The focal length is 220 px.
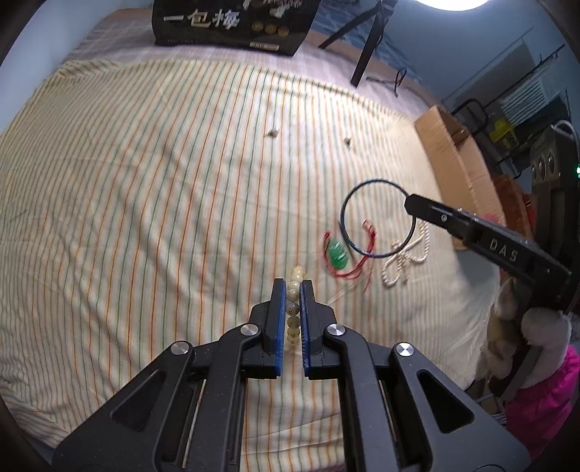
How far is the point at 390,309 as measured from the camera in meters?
0.204

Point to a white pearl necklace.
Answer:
(402, 261)

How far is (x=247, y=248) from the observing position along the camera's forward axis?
6.79 inches

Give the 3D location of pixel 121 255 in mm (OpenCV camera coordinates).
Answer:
(-127, 19, 132)

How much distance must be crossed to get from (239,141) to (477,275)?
433 millimetres

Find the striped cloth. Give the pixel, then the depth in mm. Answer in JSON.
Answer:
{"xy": [145, 218], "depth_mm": 146}

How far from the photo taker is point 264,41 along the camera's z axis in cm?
25.2

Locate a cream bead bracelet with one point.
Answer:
(293, 309)

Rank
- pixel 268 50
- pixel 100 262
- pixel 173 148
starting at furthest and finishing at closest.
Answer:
pixel 268 50
pixel 173 148
pixel 100 262

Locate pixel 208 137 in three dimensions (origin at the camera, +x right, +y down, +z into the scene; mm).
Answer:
(-77, -86, 188)

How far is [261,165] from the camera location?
0.200 metres

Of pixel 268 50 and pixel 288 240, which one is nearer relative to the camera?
pixel 288 240

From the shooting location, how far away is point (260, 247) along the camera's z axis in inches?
6.94

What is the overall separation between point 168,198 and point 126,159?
0.060 meters

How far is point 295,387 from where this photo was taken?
0.150 meters

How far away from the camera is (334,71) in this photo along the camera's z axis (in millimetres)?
320

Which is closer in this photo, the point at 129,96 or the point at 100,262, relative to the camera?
the point at 100,262

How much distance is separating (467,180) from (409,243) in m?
0.147

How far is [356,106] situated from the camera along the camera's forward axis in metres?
0.289

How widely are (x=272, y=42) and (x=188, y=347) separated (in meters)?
0.381
